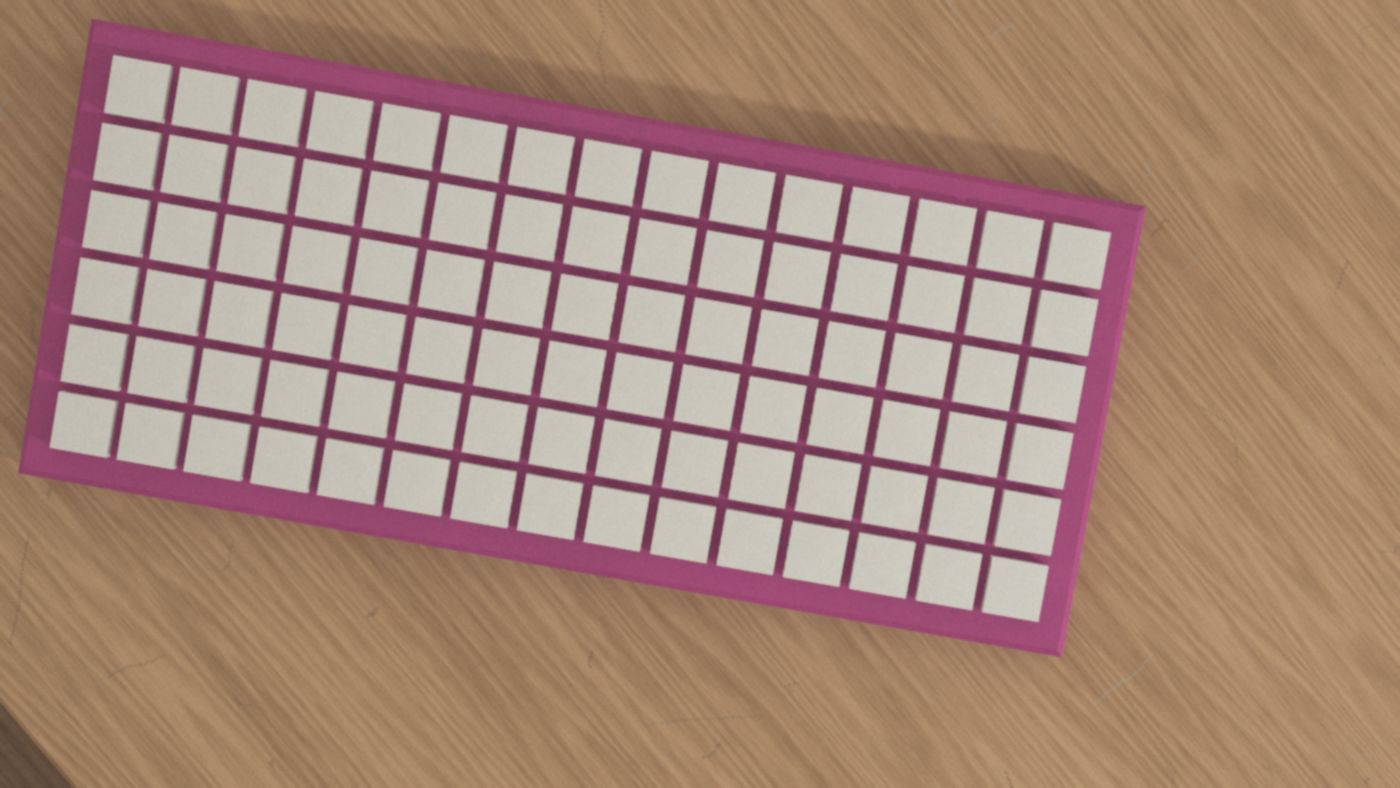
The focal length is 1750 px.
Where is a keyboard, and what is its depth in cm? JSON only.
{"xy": [578, 338], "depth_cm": 49.3}
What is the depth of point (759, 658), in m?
0.511
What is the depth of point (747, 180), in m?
0.489
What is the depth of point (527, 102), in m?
0.491
